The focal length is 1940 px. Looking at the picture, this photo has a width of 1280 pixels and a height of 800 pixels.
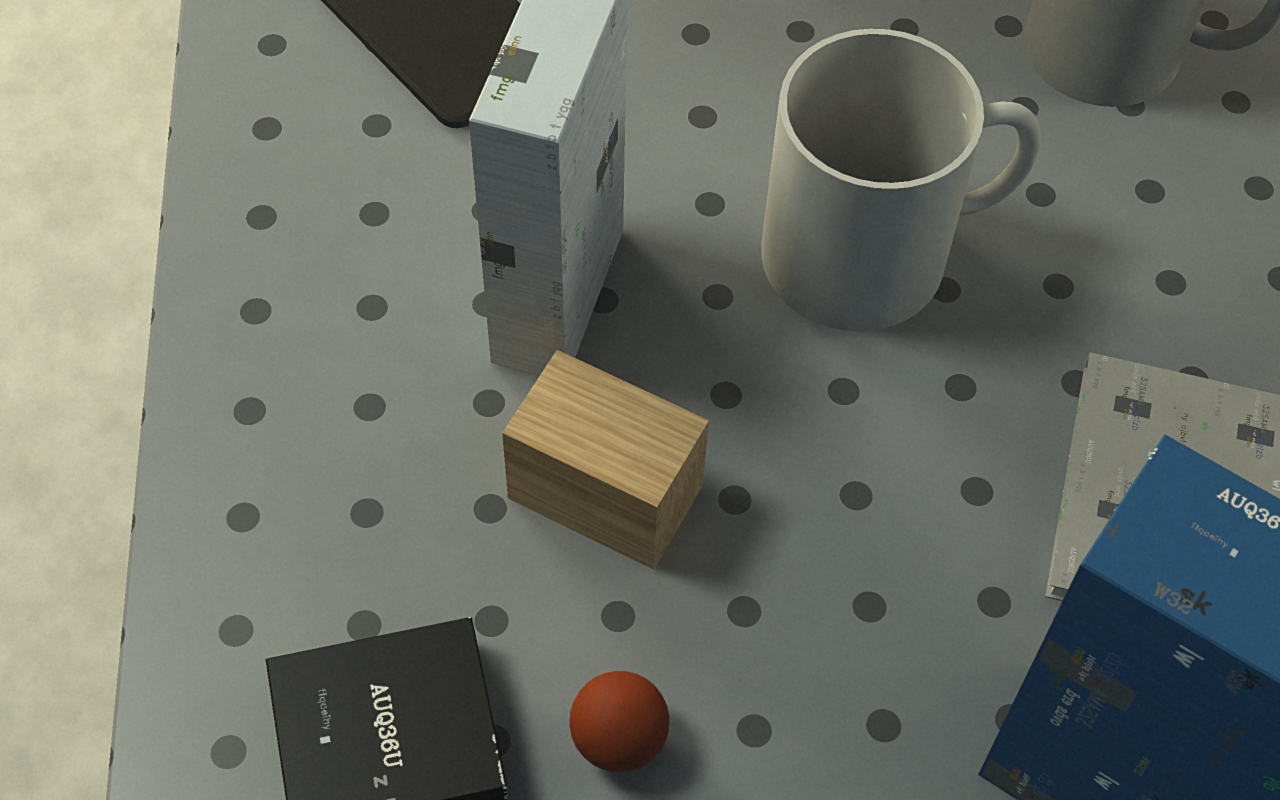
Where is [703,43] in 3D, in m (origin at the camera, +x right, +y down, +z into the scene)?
(0.032, -0.179, 0.978)

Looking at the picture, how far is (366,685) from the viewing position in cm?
76.9

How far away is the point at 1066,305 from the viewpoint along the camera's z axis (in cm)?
90.0

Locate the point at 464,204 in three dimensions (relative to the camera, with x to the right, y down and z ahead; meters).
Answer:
(-0.083, -0.093, 0.924)

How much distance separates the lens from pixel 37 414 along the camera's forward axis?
1.904 m

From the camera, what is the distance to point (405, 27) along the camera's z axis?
3.178 ft

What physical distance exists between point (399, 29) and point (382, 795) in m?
0.404

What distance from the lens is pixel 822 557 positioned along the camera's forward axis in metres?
0.832

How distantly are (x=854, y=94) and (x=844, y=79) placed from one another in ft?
0.043

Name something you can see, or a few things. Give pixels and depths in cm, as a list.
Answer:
- box [550,175]: 74.3 cm
- mug [885,135]: 89.7 cm

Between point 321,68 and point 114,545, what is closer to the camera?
point 321,68

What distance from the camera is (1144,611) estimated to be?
61.4 cm

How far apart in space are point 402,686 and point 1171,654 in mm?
304

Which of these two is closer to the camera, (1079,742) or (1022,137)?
(1079,742)

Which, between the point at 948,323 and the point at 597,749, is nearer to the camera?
the point at 597,749

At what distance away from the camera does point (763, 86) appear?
964 millimetres

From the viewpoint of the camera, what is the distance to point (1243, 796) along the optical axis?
2.176 ft

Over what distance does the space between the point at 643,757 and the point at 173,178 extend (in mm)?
374
